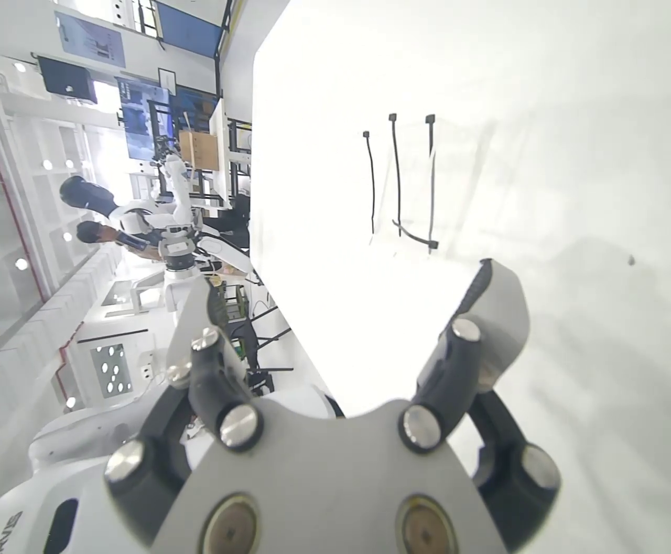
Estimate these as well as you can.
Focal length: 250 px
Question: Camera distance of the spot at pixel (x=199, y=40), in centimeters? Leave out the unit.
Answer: 384

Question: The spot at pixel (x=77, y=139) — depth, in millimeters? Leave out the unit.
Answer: 3937

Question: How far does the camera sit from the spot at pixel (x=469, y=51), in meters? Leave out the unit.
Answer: 0.16

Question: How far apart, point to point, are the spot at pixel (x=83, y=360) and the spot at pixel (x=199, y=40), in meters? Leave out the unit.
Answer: 6.17

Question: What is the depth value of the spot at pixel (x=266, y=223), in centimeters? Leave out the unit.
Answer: 61

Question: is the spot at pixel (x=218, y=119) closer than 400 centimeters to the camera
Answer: Yes

